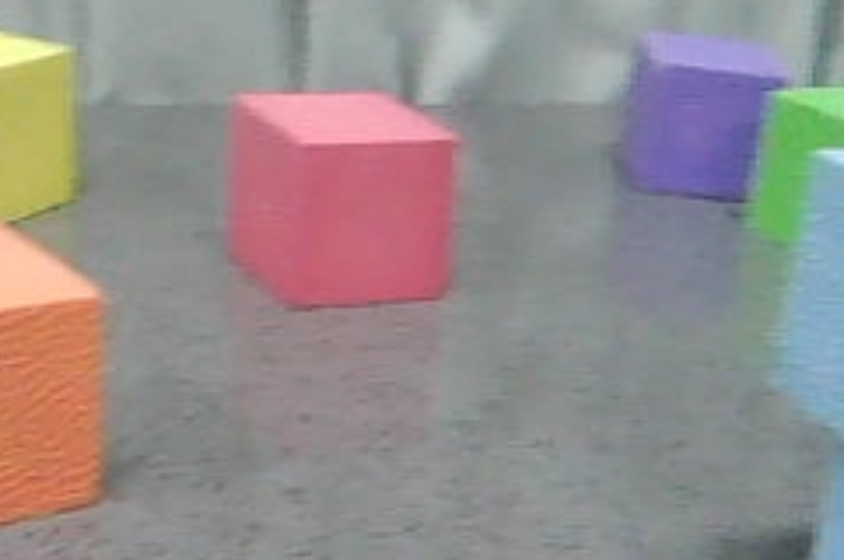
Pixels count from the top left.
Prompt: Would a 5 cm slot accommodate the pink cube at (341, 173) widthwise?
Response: No.

